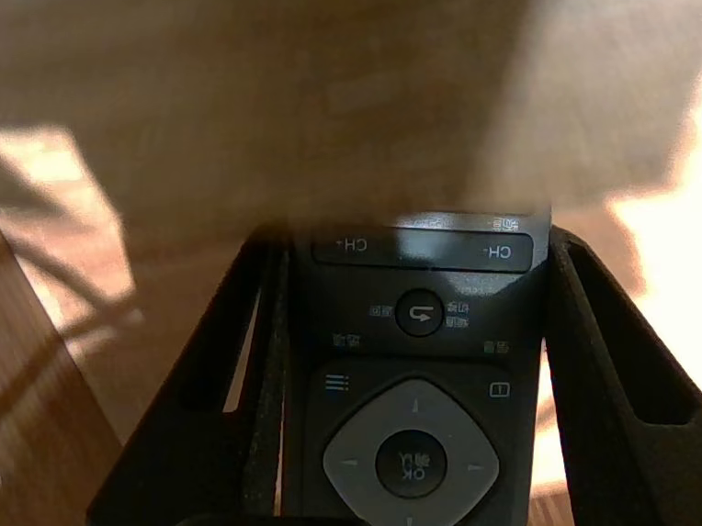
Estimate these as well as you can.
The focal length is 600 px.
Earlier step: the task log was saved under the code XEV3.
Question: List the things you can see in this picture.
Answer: A dark remote control, two black gripper fingers, a wood-coloured surface and a blurry brown shape at the top.

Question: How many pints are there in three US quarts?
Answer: There are six US pints in three US quarts.

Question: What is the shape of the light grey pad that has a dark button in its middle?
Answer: It is a diamond with rounded corners.

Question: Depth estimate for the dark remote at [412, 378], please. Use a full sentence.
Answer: Measured from the camera, the dark remote at [412, 378] is 99 mm away.

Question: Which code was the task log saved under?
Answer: XEV3

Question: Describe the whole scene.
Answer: A dark remote control lies between the two black fingers of a gripper, with its buttons facing the camera and its labels upside down. A blurry brown shape covers the top of the view. The wood-coloured surface around it has patches of bright light and shadow.

